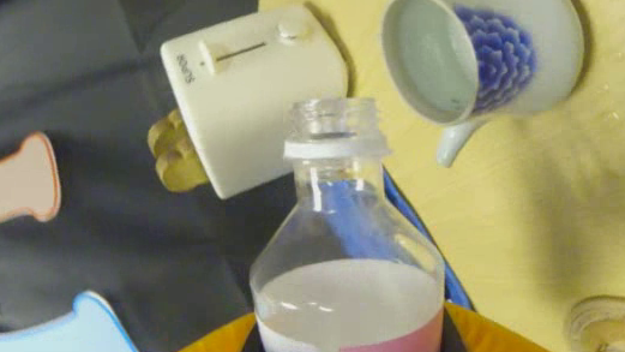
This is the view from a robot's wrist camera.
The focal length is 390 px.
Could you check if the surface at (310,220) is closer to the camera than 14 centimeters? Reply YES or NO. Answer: YES.
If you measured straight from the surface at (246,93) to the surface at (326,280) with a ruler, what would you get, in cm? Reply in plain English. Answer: The real-world distance between the surface at (246,93) and the surface at (326,280) is approximately 24.4 centimeters.
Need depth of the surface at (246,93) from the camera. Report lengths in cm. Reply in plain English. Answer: From the viewpoint of this photo, the surface at (246,93) is 30.9 centimeters away.
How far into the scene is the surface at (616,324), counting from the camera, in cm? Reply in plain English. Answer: The depth of the surface at (616,324) is 15.9 centimeters.
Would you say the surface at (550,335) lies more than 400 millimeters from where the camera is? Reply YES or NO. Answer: NO.
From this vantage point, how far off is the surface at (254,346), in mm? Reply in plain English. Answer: The surface at (254,346) sits 117 millimeters from the camera.
